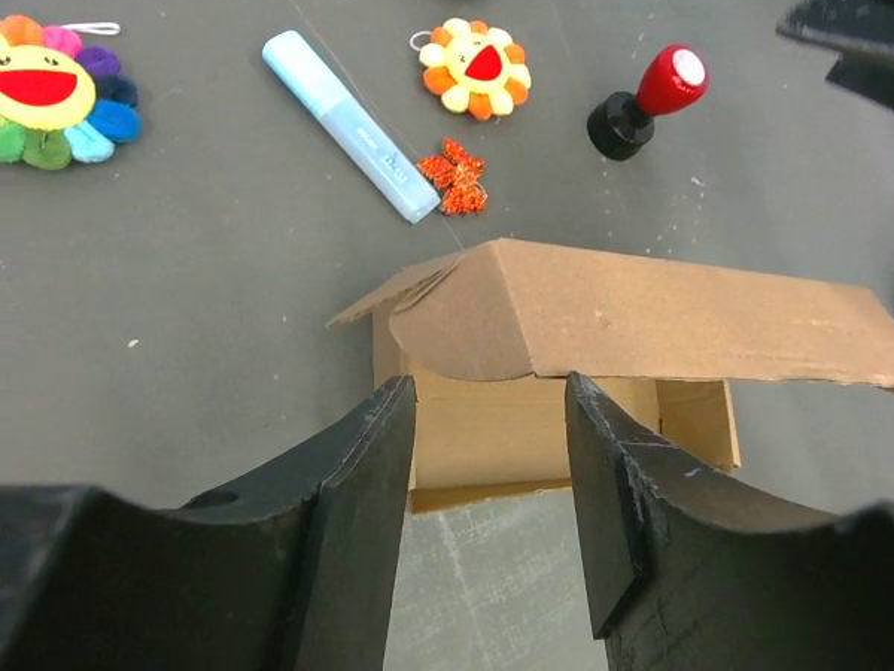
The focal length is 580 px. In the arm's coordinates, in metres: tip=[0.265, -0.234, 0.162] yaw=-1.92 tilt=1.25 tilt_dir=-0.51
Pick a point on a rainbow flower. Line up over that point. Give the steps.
Rainbow flower: pixel (52, 87)
Going straight down, the gripper lands at: (488, 389)
Error right in the image ≈ -0.148 m
Error up in the image ≈ 0.140 m
Image right, in the arm's axes = (cos(yaw), sin(yaw)) = (cos(-1.92), sin(-1.92)) = (-0.342, -0.940)
Image up, in the arm's axes = (-sin(yaw), cos(yaw)) = (0.940, -0.342)
Move = error right × image right + error up × image up = -0.148 × (-0.342, -0.940) + 0.140 × (0.940, -0.342) = (0.182, 0.091) m
Target = tip + move = (0.265, -0.234) + (0.182, 0.091) = (0.447, -0.143) m
Length of the move = √(0.182² + 0.091²) = 0.203 m
Lined up before moving (within 0.02 m)? 0.203 ≥ 0.02, so no
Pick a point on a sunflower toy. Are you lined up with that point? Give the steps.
Sunflower toy: pixel (476, 66)
Going straight down, the gripper lands at: (488, 389)
Error right in the image ≈ 0.045 m, ignoring height (the point only appears left of the landing spot because of the viewpoint)
Error up in the image ≈ 0.221 m
Image right, in the arm's axes = (cos(yaw), sin(yaw)) = (cos(-1.92), sin(-1.92)) = (-0.342, -0.940)
Image up, in the arm's axes = (-sin(yaw), cos(yaw)) = (0.940, -0.342)
Move = error right × image right + error up × image up = 0.045 × (-0.342, -0.940) + 0.221 × (0.940, -0.342) = (0.192, -0.118) m
Target = tip + move = (0.265, -0.234) + (0.192, -0.118) = (0.457, -0.352) m
Length of the move = √(0.192² + (-0.118)²) = 0.225 m
Lined up (within 0.02 m)? 0.225 ≥ 0.02, so no
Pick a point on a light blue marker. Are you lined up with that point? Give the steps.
Light blue marker: pixel (350, 124)
Going straight down, the gripper lands at: (488, 389)
Error right in the image ≈ -0.023 m
Error up in the image ≈ 0.162 m
Image right, in the arm's axes = (cos(yaw), sin(yaw)) = (cos(-1.92), sin(-1.92)) = (-0.342, -0.940)
Image up, in the arm's axes = (-sin(yaw), cos(yaw)) = (0.940, -0.342)
Move = error right × image right + error up × image up = -0.023 × (-0.342, -0.940) + 0.162 × (0.940, -0.342) = (0.160, -0.034) m
Target = tip + move = (0.265, -0.234) + (0.160, -0.034) = (0.425, -0.268) m
Length of the move = √(0.160² + (-0.034)²) = 0.164 m
Lined up (within 0.02 m)? 0.164 ≥ 0.02, so no
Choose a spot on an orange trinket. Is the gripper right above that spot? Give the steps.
Orange trinket: pixel (456, 175)
Going straight down, the gripper lands at: (488, 389)
Error right in the image ≈ 0.040 m, ignoring height (the point only appears left of the landing spot because of the viewpoint)
Error up in the image ≈ 0.153 m
Image right, in the arm's axes = (cos(yaw), sin(yaw)) = (cos(-1.92), sin(-1.92)) = (-0.342, -0.940)
Image up, in the arm's axes = (-sin(yaw), cos(yaw)) = (0.940, -0.342)
Move = error right × image right + error up × image up = 0.040 × (-0.342, -0.940) + 0.153 × (0.940, -0.342) = (0.130, -0.090) m
Target = tip + move = (0.265, -0.234) + (0.130, -0.090) = (0.395, -0.324) m
Length of the move = √(0.130² + (-0.090)²) = 0.158 m
Lined up (within 0.02 m)? 0.158 ≥ 0.02, so no
